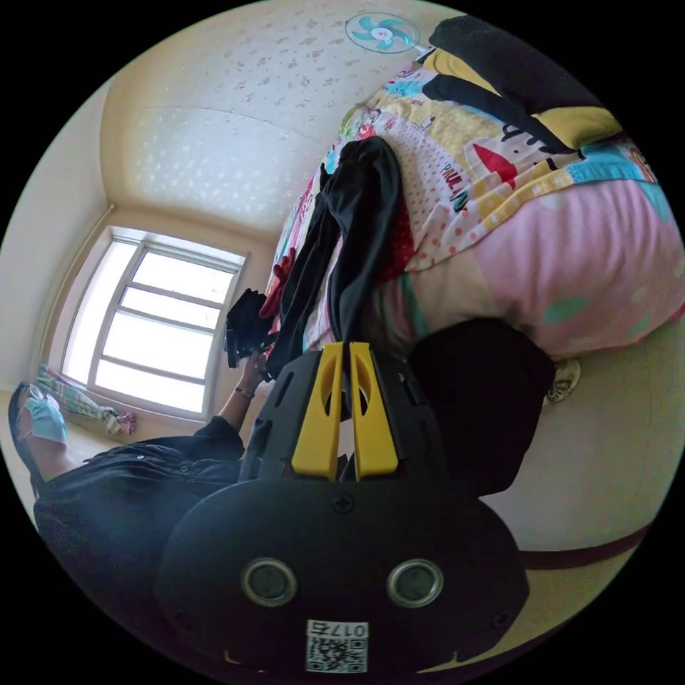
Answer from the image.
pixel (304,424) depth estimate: 7.2 centimetres
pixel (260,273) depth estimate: 182.7 centimetres
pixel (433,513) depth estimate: 4.0 centimetres
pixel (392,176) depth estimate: 27.2 centimetres
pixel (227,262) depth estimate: 181.5 centimetres
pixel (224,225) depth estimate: 164.4 centimetres
